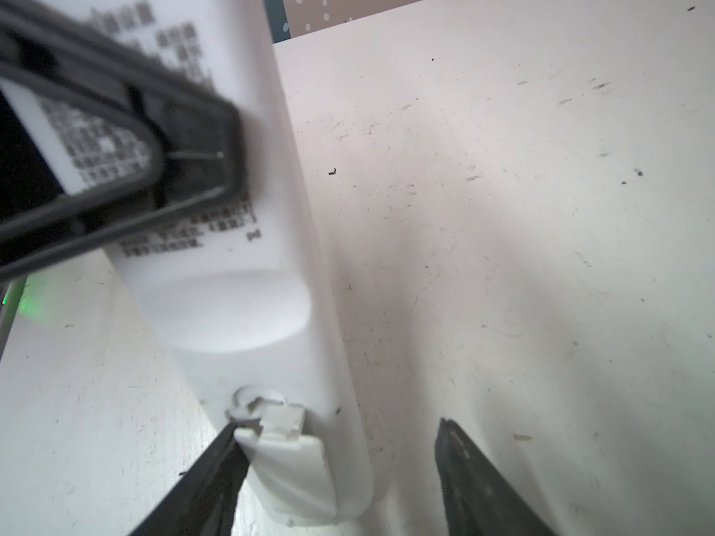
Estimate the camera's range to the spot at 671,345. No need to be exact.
It's about 16 cm away.
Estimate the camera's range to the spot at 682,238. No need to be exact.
It's about 19 cm away.
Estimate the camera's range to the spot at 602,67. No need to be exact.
It's about 28 cm away.
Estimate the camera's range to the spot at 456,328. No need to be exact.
It's about 17 cm away.
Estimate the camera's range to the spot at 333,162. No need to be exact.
It's about 25 cm away.
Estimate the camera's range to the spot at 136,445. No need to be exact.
It's about 15 cm away.
